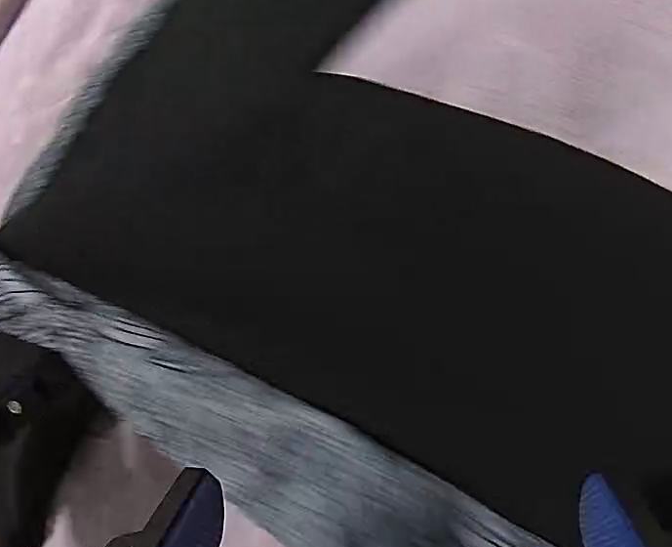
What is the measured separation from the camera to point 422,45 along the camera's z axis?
171 millimetres

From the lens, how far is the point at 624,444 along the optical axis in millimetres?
122

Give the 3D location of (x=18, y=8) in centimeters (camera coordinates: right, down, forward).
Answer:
(-28.3, -23.4, 43.6)

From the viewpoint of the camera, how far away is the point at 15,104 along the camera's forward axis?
1.314 ft

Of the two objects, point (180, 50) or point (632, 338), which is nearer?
point (632, 338)

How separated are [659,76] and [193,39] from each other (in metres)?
0.187

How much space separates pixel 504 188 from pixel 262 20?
0.403 ft

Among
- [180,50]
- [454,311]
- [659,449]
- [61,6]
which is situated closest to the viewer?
[659,449]

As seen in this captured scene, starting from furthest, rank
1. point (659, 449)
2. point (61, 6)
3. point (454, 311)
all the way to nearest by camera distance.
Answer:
point (61, 6), point (454, 311), point (659, 449)

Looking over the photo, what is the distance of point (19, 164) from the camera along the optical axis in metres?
0.387

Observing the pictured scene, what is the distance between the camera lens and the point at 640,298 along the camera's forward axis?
0.414ft

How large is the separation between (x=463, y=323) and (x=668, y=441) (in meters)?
0.059

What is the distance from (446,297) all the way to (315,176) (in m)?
0.059

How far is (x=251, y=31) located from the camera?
21.7 centimetres

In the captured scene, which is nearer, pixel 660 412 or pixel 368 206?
pixel 660 412

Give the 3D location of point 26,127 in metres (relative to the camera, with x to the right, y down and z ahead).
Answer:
(-0.225, -0.108, 0.384)

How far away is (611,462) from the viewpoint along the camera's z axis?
122 mm

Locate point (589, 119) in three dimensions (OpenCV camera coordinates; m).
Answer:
(0.064, -0.040, 0.140)

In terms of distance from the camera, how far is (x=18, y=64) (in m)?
0.403

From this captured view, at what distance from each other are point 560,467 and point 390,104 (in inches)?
4.48

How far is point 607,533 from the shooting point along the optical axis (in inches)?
3.63

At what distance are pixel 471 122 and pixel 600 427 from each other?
0.290 ft

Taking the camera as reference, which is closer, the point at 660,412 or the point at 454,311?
the point at 660,412
